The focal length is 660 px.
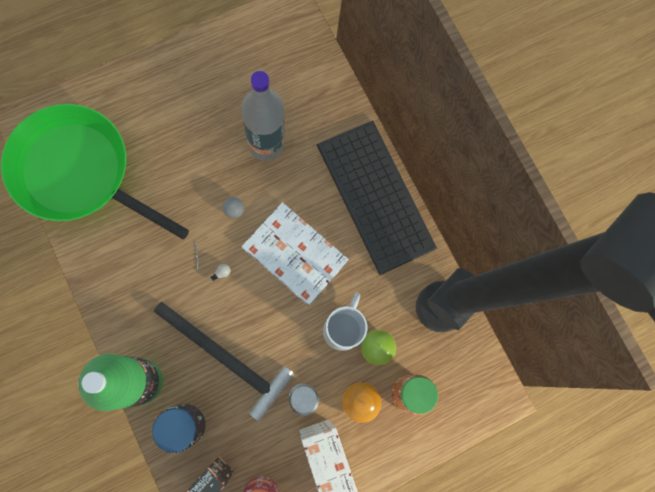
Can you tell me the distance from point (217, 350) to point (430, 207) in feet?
2.393

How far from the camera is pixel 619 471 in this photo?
2.141 m

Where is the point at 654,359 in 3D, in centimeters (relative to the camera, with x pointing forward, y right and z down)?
(222.0, 110.5, 38.1)

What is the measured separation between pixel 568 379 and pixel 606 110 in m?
1.368

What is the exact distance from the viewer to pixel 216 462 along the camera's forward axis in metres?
1.180

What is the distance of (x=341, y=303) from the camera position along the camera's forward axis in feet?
4.319

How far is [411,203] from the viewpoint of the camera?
135.1cm

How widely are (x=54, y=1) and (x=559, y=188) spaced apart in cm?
190.8

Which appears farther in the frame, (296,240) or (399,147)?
(399,147)

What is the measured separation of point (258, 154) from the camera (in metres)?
1.335

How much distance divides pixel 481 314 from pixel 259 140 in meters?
0.560

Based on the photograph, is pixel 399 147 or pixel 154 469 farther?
pixel 399 147

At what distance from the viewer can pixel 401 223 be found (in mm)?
1339

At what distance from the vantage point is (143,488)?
6.718ft

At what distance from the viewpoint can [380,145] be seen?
1.368 m

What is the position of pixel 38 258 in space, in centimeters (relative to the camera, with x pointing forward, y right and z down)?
(216.8, -94.7, 4.1)

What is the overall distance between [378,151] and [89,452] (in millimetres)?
1380

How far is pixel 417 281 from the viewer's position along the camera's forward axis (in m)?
1.334

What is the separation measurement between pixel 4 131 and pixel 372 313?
0.832 meters

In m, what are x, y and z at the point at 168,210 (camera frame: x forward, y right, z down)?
(1.333, -0.321, -0.071)
